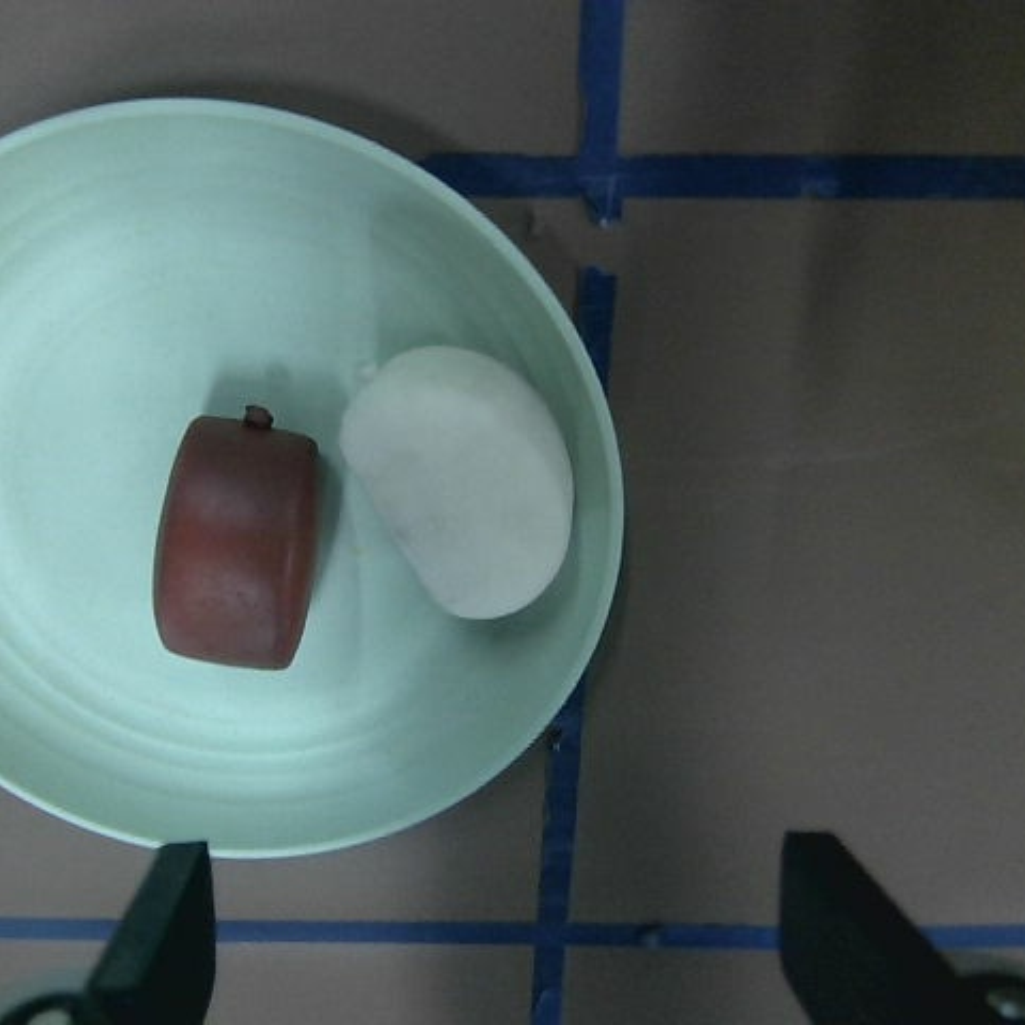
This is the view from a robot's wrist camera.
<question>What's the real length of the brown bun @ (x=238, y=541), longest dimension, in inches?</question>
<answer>2.4 inches</answer>
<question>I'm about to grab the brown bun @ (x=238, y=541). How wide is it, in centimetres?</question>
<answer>3.7 centimetres</answer>
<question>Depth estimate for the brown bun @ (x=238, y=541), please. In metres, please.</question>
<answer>0.226 metres</answer>
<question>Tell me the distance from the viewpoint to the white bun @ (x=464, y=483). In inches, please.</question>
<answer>8.6 inches</answer>
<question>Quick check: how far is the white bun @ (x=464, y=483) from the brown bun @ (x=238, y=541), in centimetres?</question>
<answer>5.3 centimetres</answer>
